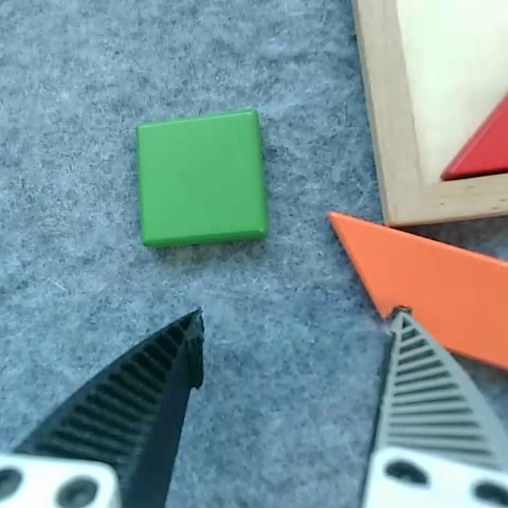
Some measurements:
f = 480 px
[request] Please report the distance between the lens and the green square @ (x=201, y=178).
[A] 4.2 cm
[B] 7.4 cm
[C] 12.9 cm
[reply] [C]
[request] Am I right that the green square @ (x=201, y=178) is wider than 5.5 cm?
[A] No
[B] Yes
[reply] [A]
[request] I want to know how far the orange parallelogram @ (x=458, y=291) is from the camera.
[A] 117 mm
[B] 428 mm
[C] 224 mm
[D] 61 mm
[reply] [A]
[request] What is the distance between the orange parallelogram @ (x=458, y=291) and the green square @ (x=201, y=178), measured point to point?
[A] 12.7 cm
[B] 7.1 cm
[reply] [B]
